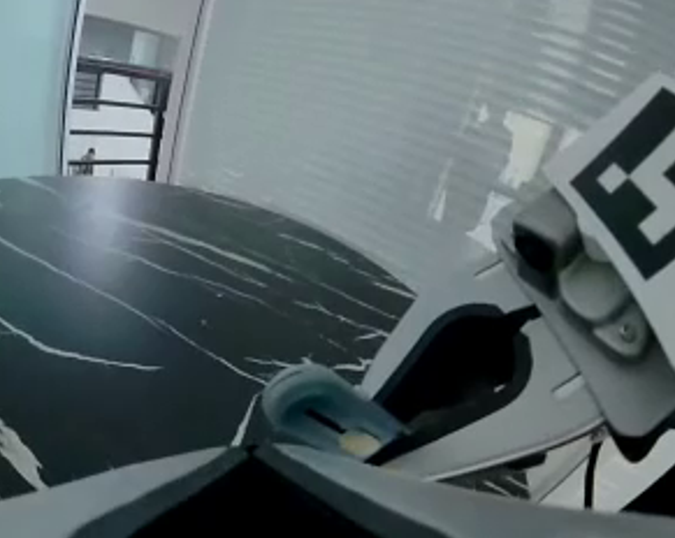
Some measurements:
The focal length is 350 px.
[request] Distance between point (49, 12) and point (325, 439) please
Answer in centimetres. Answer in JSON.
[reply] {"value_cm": 188.7}
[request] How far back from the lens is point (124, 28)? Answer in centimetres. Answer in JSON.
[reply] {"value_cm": 240.1}
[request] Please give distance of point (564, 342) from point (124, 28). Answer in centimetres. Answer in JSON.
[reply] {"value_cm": 371.0}
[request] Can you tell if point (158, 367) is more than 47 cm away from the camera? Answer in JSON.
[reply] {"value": false}
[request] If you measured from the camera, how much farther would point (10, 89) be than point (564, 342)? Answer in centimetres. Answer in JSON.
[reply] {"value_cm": 85.5}
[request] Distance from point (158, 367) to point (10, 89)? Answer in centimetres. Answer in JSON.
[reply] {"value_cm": 167.6}
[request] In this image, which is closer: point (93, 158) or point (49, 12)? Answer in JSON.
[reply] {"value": "point (49, 12)"}
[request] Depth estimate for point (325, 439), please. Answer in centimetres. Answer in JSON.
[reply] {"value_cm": 13.3}
